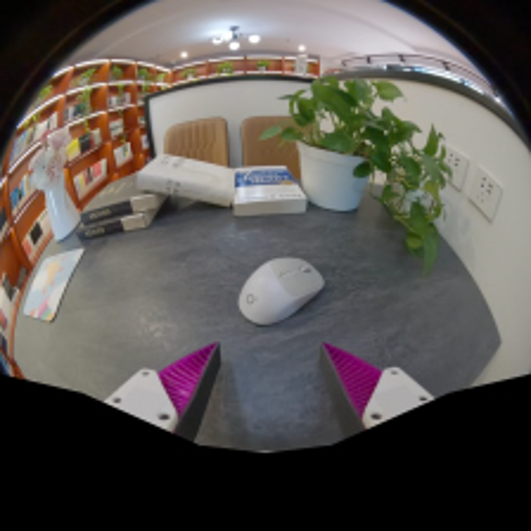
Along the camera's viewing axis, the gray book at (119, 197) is 0.354 m out.
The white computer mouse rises 0.041 m from the tabletop.
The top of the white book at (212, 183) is 0.101 m above the tabletop.
